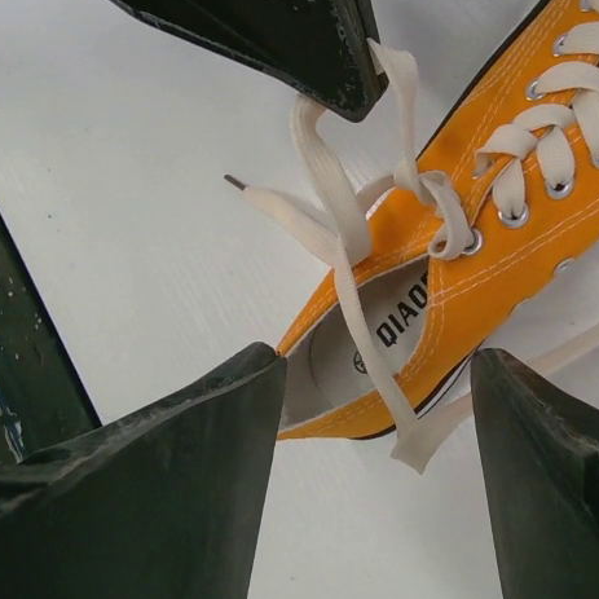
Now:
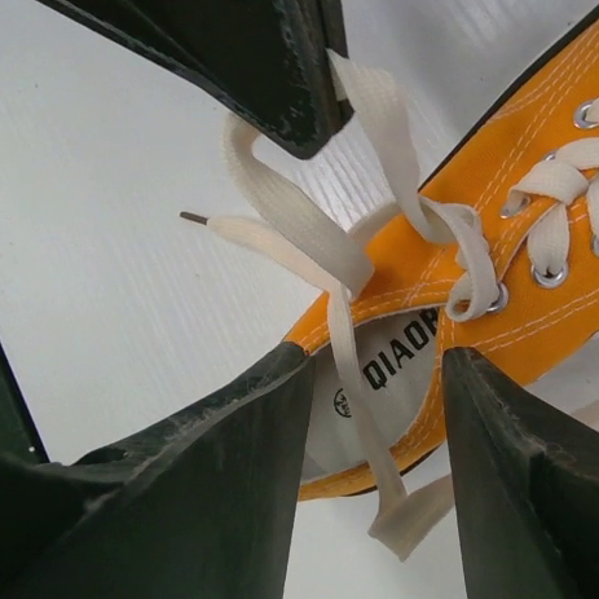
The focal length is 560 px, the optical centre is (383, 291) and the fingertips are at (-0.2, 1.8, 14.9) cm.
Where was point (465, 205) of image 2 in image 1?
[441, 171]
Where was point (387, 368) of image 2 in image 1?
[396, 327]
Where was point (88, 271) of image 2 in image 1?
[138, 280]
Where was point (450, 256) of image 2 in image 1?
[432, 213]
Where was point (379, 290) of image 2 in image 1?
[379, 253]
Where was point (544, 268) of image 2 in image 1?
[508, 212]
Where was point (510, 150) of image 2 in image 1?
[478, 125]
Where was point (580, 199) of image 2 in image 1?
[531, 154]
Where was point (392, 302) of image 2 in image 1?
[390, 260]
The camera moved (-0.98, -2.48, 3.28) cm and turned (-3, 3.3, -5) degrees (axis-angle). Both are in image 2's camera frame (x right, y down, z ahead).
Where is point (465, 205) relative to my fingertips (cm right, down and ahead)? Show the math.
Match in image 1: (441, 171)
Lens distortion: small
Corrected for the turn = (441, 171) rotated by (3, -3.3, 5) degrees = (421, 145)
Shift in y = 145 - 205 = -60 px
Pixels from centre = 145 - 291 = -146 px
Depth = (focal length * move down - pixels from centre * move ahead) / shift = (560 * (-2.48) - (-146) * 3.28) / (-60) = (-1388.8 - (-478.88)) / (-60) = -909.92 / (-60) = 15.2 cm
Right of the camera = (x - centre x) * depth / focal length = (465 - 383) * 15.2 / 560 = 2.2 cm
Down from the camera = (y - centre y) * depth / focal length = (205 - 291) * 15.2 / 560 = -2.3 cm
From the fingertips = (right, down, depth) - fingertips = (2.2, -2.3, 15.2) - (-0.2, 1.8, 14.9) = (2.4, -4.1, 0.3) cm
Between the fingers? no
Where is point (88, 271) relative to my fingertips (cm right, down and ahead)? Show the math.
Match in image 1: (138, 280)
Lens distortion: small
Corrected for the turn = (138, 280) rotated by (3, -3.3, 5) degrees = (101, 226)
Shift in y = 226 - 271 = -45 px
Pixels from centre = 226 - 291 = -65 px
Depth = (focal length * move down - pixels from centre * move ahead) / shift = (560 * (-2.48) - (-65) * 3.28) / (-45) = (-1388.8 - (-213.2)) / (-45) = -1175.6 / (-45) = 26.1 cm
Right of the camera = (x - centre x) * depth / focal length = (88 - 383) * 26.1 / 560 = -13.7 cm
Down from the camera = (y - centre y) * depth / focal length = (271 - 291) * 26.1 / 560 = -0.9 cm
From the fingertips = (right, down, depth) - fingertips = (-13.7, -0.9, 26.1) - (-0.2, 1.8, 14.9) = (-13.5, -2.7, 11.2) cm
Between the fingers? no
